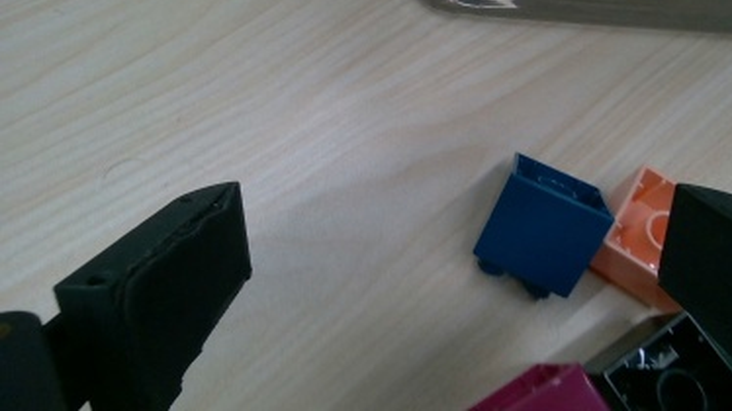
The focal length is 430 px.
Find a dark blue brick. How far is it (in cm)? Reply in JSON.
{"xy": [543, 228], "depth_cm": 12.6}
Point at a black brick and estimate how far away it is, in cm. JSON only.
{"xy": [666, 382], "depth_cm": 11.1}
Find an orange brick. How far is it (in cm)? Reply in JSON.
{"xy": [639, 239], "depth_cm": 12.7}
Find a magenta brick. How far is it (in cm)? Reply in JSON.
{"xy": [539, 388], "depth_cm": 10.3}
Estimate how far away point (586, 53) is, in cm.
18.1
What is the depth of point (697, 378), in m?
0.113
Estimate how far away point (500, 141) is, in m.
0.162
